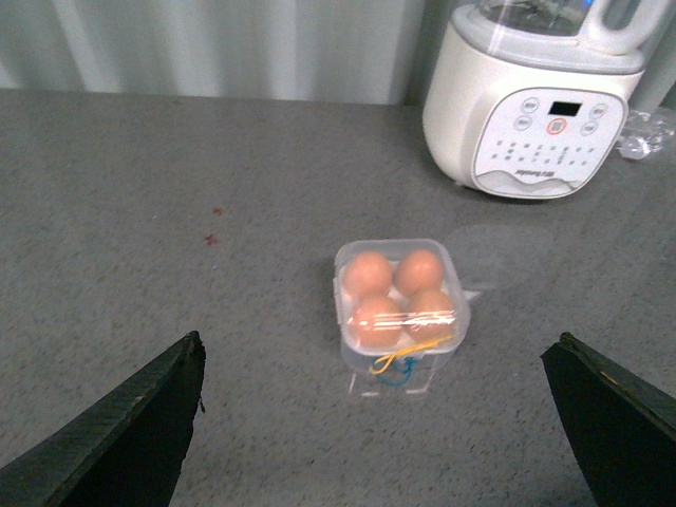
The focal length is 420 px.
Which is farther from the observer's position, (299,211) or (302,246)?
(299,211)

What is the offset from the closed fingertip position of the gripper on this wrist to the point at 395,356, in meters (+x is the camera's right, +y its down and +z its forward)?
(0.035, 0.051, 0.216)

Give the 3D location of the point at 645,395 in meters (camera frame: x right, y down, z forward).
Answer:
(0.056, 0.025, 0.076)

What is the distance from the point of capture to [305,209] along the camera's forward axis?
1.601ft

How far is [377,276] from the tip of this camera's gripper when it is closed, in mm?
242

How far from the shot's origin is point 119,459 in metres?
0.067

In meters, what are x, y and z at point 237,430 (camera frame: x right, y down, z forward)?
(-0.071, 0.121, 0.299)

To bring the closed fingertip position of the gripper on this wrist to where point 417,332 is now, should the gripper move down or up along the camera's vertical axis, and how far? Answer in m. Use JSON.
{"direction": "down", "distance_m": 0.033}

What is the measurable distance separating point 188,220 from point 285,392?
23.2 cm

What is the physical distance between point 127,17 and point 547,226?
2.074 ft

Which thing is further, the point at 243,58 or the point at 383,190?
the point at 243,58

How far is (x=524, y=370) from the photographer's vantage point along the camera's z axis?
0.358m

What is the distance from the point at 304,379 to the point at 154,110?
0.505 m

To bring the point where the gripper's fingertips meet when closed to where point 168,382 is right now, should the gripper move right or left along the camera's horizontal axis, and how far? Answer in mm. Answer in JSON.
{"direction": "left", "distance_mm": 41}

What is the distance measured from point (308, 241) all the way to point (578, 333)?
0.277 m

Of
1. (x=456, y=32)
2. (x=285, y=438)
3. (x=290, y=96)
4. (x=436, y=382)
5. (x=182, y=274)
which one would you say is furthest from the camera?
(x=290, y=96)

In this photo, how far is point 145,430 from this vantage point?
7.4 cm

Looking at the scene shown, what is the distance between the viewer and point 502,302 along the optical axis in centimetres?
41.2

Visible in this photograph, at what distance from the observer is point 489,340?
37.7 centimetres

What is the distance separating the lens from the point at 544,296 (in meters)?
0.424

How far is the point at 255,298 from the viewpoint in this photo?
38.7cm

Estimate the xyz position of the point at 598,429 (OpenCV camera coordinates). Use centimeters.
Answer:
(5.2, 3.4, 8.3)

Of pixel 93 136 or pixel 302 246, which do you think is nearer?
pixel 302 246

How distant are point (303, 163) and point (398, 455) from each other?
0.385m

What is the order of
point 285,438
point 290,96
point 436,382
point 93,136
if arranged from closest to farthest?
point 285,438 < point 436,382 < point 93,136 < point 290,96

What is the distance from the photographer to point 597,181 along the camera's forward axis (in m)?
0.596

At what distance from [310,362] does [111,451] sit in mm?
285
